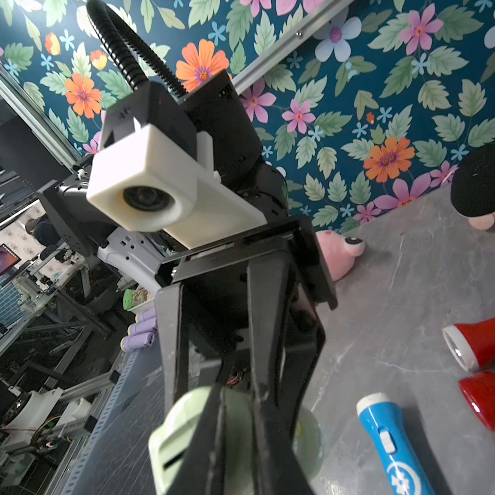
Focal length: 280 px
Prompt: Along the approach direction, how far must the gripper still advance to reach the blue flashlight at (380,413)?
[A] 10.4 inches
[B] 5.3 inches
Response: [B] 5.3 inches

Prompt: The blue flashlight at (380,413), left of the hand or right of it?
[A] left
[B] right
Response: [B] right

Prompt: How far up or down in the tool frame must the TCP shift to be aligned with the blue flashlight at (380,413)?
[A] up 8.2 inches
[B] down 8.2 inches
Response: [B] down 8.2 inches

